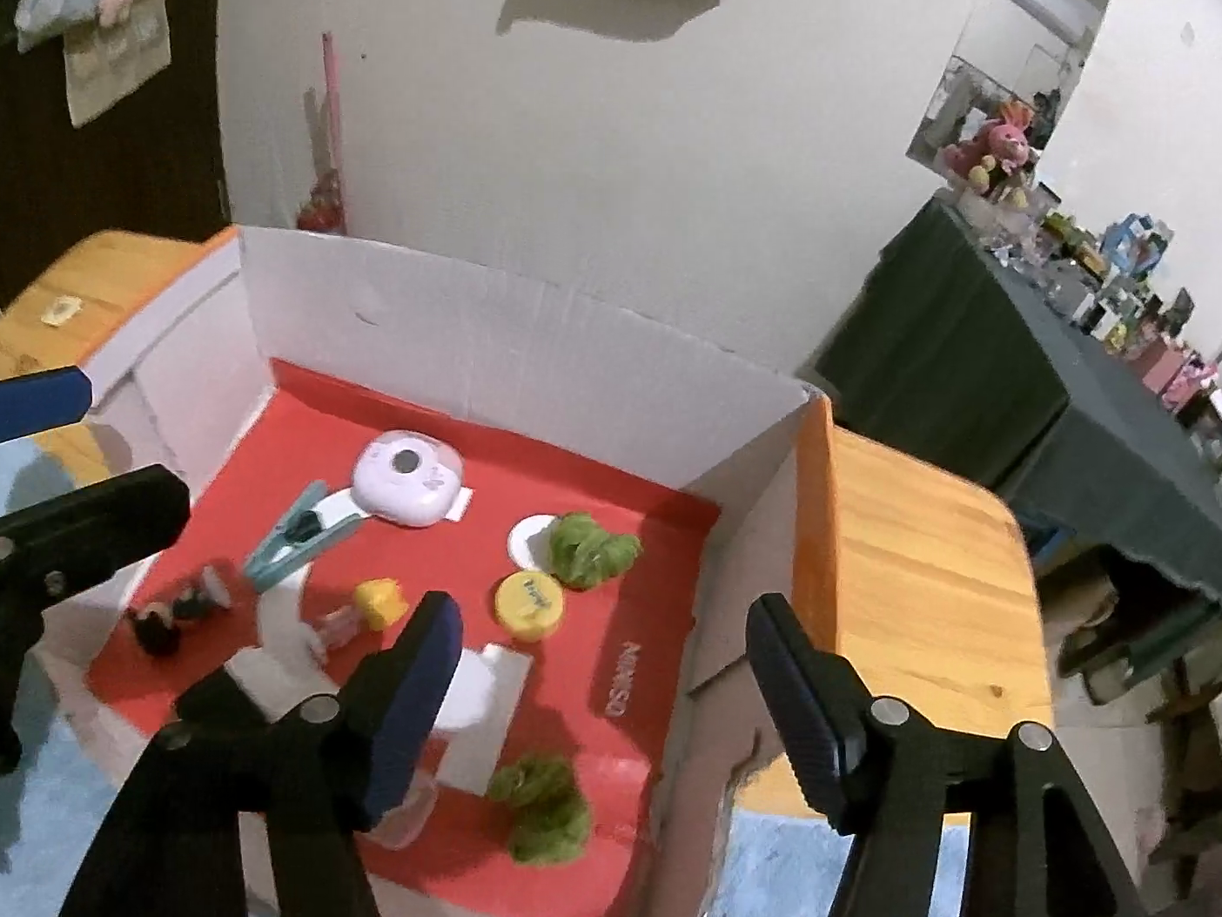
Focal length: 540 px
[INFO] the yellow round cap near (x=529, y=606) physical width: 3.0 cm.
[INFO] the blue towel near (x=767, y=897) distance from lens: 16.3 cm.
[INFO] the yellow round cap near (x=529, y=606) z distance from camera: 22.0 cm.
